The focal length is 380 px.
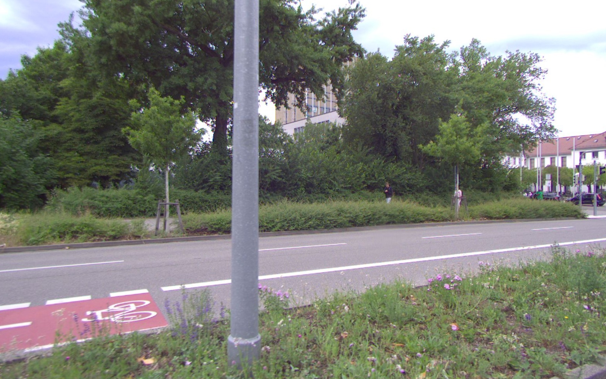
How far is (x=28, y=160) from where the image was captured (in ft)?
62.9

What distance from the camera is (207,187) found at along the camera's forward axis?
1938 centimetres

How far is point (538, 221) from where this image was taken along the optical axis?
18.0m

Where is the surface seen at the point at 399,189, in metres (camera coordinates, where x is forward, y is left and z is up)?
(26.37, -6.54, 0.01)

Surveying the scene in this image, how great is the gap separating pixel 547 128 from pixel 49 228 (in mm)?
42953

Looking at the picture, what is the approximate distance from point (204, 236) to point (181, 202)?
6615 millimetres

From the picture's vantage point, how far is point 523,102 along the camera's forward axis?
35772 millimetres

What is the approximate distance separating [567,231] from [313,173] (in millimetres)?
12555

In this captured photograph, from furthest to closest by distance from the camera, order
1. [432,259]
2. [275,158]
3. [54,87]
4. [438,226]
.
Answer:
[54,87] → [275,158] → [438,226] → [432,259]

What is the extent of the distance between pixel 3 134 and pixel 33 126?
8861mm

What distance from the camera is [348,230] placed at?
13931 millimetres

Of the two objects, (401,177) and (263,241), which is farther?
(401,177)

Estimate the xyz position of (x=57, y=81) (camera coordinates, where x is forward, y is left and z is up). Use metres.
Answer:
(24.79, 16.43, 6.93)

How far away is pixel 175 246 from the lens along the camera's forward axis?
10010 millimetres

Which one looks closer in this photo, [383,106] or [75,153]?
[75,153]

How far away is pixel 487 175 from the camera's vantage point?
3045 cm

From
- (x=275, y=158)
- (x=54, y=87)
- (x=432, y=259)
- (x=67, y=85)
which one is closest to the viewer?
(x=432, y=259)

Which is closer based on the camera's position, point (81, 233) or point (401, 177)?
point (81, 233)

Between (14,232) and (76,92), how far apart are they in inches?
713

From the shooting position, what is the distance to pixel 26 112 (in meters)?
25.6

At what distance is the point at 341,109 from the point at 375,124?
2709mm

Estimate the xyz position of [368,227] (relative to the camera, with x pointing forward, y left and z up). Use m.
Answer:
(15.21, -2.57, -1.42)

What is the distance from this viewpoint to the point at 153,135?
1198 cm
